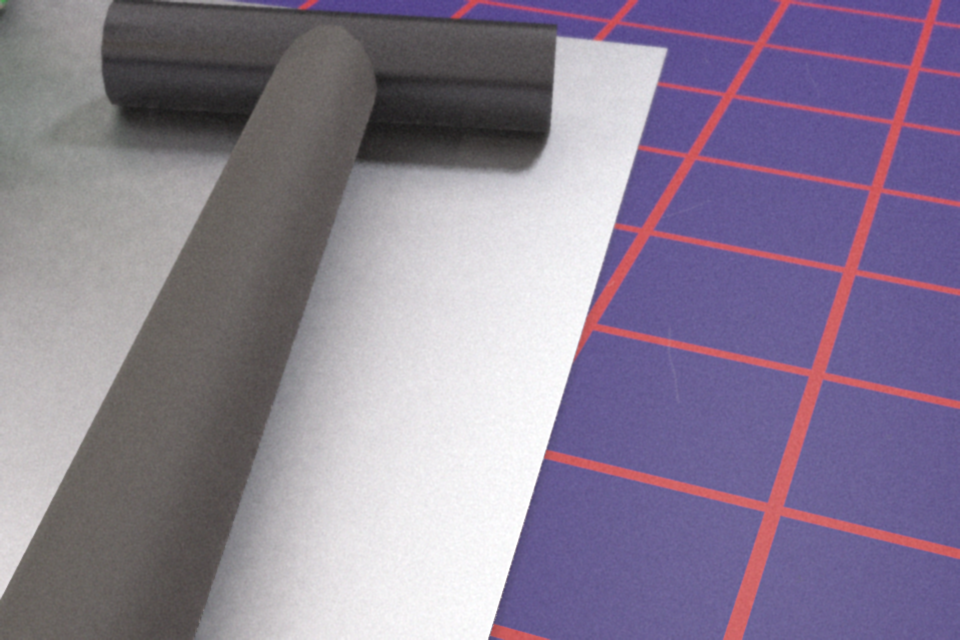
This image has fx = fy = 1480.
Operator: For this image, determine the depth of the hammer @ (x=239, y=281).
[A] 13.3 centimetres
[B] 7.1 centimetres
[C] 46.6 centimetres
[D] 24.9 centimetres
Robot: D
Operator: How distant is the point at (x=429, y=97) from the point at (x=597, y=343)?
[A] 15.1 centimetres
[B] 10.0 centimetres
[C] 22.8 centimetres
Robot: B
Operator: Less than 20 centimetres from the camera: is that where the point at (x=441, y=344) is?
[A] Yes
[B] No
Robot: B
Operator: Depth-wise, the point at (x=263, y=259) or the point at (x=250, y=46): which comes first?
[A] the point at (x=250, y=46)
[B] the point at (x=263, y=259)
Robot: B
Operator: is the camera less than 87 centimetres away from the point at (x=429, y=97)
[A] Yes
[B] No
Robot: A
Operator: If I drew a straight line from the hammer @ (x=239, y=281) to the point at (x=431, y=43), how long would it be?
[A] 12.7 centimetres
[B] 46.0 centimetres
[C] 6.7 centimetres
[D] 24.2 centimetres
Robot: A
